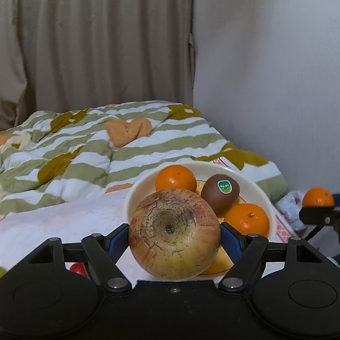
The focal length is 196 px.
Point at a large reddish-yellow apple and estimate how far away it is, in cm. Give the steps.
Pixel: (174, 234)
Opposite edges: (129, 235), (220, 232)
Size in pixels = sqrt((220 - 129)**2 + (235 - 232)**2) = 91 px
Actual size ~ 6.3 cm
Distance = focal length * actual size / size in pixels = 196 * 6.3 / 91 = 13.6 cm
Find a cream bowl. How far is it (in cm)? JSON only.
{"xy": [255, 194], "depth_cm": 27.9}
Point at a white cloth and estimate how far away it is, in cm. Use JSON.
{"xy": [44, 222], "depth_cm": 24.9}
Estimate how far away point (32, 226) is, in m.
0.238
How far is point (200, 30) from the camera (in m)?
0.938
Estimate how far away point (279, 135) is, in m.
0.714
